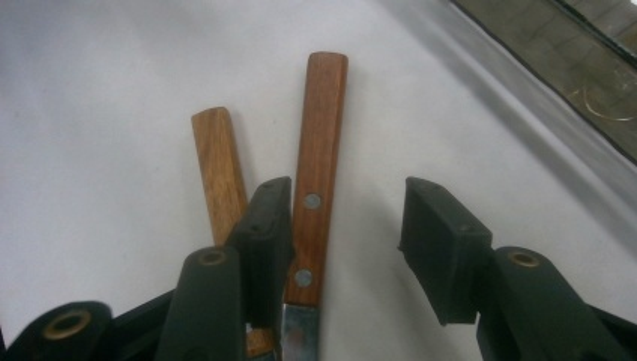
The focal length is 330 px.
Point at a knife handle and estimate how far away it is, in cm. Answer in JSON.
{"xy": [326, 78], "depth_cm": 13.0}
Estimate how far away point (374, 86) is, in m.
0.14
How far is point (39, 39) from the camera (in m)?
0.18
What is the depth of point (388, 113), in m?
0.14
